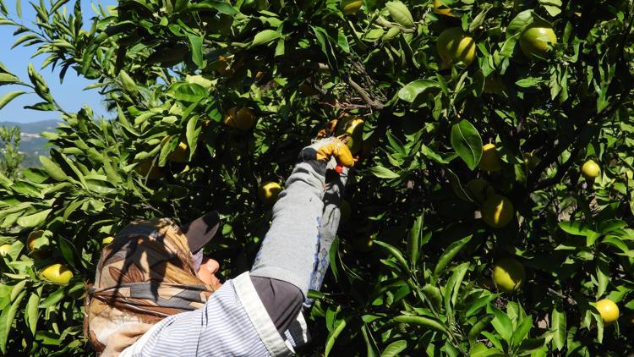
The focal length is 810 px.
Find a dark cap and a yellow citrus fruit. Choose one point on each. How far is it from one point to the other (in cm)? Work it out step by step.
Dark cap: at (201, 230), depth ~ 176.8 cm
Yellow citrus fruit: at (456, 47), depth ~ 162.0 cm
Difference in the image plane ~ 64.9 cm
Depth difference = 176.8 - 162.0 = 14.8 cm
Distance = sqrt(difference in the image plane**2 + depth difference**2) = sqrt(64.9**2 + 14.8**2) = 66.6 cm
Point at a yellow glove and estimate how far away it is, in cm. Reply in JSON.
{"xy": [328, 151], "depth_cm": 171.6}
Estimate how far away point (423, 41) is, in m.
1.843
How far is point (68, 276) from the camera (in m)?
1.976
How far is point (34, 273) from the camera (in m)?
1.946
